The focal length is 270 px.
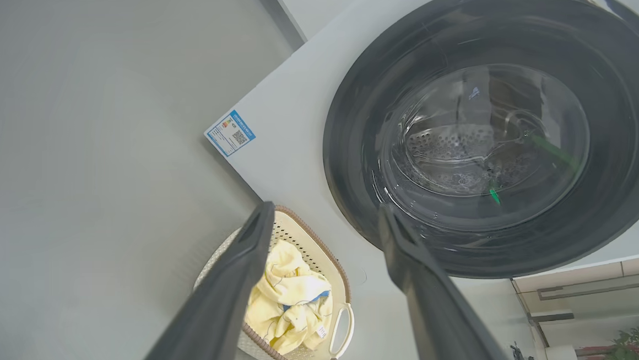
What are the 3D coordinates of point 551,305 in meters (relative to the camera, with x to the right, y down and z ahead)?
(2.824, 1.529, 3.203)

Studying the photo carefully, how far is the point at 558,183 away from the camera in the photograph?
1.349 feet

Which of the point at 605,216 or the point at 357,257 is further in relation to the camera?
the point at 357,257

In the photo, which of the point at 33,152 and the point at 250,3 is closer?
the point at 33,152

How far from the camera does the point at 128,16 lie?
57.3 centimetres

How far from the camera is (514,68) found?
35.0 centimetres

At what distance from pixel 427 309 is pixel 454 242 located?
505 millimetres

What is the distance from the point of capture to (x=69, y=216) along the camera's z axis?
1.275 ft

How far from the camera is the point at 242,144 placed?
0.561 meters

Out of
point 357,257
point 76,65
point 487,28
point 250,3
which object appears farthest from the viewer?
point 250,3

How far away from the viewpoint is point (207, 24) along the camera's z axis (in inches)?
30.19

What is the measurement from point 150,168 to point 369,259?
49.6 centimetres

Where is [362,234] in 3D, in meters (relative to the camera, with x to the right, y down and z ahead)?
(0.088, 0.112, 0.563)

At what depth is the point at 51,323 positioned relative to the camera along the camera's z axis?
33.7 centimetres

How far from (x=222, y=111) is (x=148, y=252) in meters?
0.377

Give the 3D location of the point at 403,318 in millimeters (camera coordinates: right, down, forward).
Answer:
(312, 515, 1018)

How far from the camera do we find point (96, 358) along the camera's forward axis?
0.359 metres

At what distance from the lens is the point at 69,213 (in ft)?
1.277

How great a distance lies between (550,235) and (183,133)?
713 millimetres

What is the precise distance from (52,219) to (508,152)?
2.287ft

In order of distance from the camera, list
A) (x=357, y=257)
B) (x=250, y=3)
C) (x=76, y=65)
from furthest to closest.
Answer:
(x=250, y=3), (x=357, y=257), (x=76, y=65)

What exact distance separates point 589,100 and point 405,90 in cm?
23.9

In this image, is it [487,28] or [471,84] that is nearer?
[487,28]
